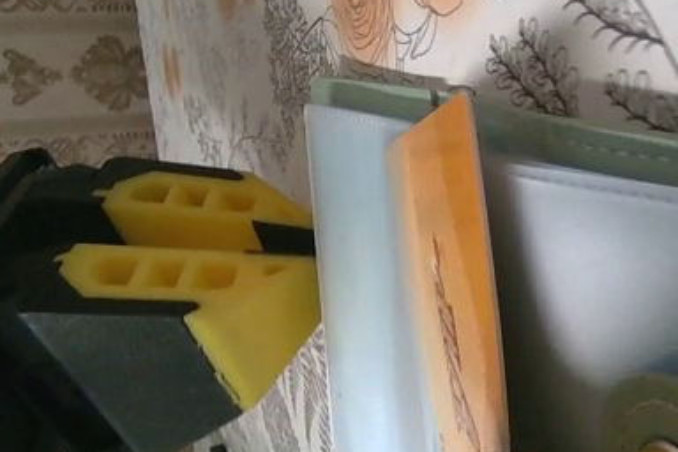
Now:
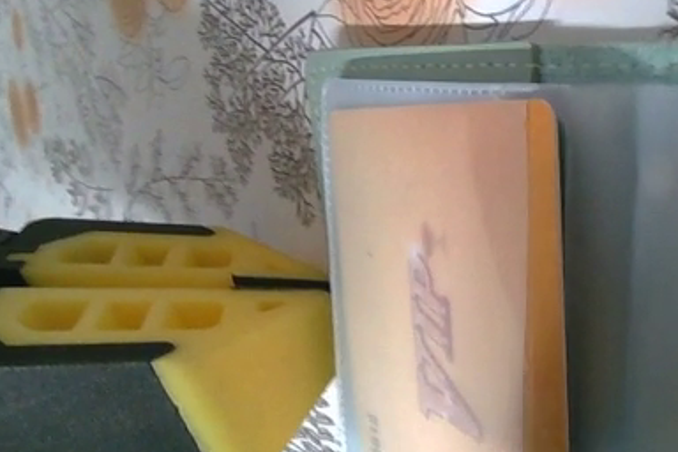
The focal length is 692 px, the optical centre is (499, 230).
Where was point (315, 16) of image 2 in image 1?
[322, 20]
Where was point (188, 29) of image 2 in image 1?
[257, 18]
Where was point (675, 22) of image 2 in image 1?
[493, 53]
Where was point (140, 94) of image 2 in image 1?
[234, 67]
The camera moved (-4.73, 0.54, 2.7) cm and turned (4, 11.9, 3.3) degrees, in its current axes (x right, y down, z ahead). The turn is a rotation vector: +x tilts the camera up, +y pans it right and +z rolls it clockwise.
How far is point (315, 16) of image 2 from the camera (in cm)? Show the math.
Match in image 1: (322, 20)
Lens distortion: small
Corrected for the turn = (322, 20) rotated by (-4, -11.9, -3.3) degrees = (151, 73)
Disparity in x = 151 − 315 = -164 px
Pixels from centre = 151 − 499 = -348 px
Depth = (focal length × move right − pixels from centre × move ahead) ÷ disparity = (692 × (-4.73) − (-348) × 2.7) ÷ (-164) = (-3273.16 − (-939.6)) ÷ (-164) = -2333.56 ÷ (-164) = 14.2 cm
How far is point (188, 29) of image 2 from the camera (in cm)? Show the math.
Match in image 1: (257, 18)
Lens distortion: small
Corrected for the turn = (257, 18) rotated by (-4, -11.9, -3.3) degrees = (75, 71)
Disparity in x = 75 − 188 = -113 px
Pixels from centre = 75 − 499 = -424 px
Depth = (focal length × move right − pixels from centre × move ahead) ÷ disparity = (692 × (-4.73) − (-424) × 2.7) ÷ (-113) = (-3273.16 − (-1144.8)) ÷ (-113) = -2128.36 ÷ (-113) = 18.8 cm
